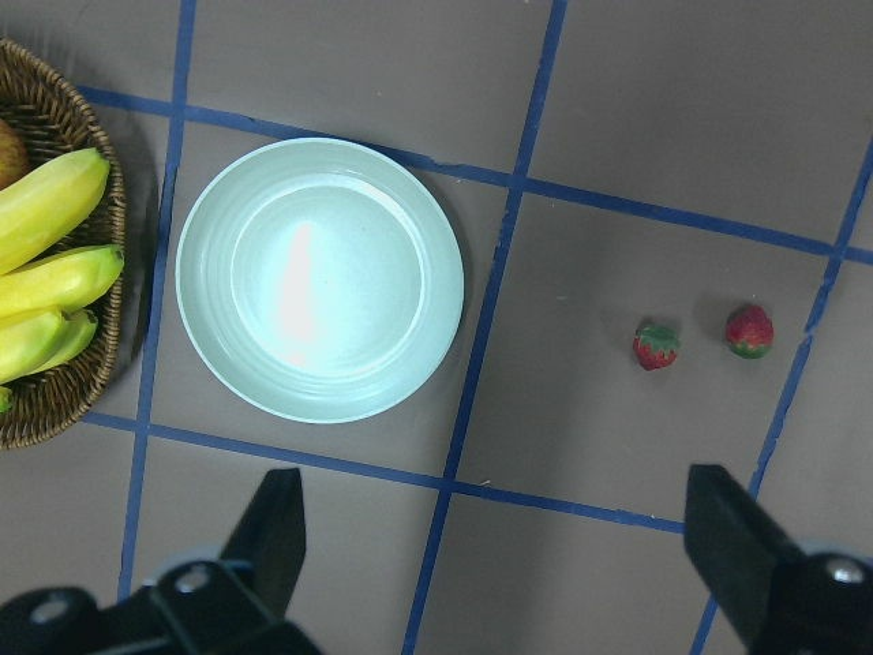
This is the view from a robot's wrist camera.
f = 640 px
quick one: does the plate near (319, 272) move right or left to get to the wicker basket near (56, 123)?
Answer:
left
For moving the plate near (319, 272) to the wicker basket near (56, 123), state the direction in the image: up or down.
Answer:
up
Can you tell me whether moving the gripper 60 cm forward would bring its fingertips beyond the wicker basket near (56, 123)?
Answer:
yep
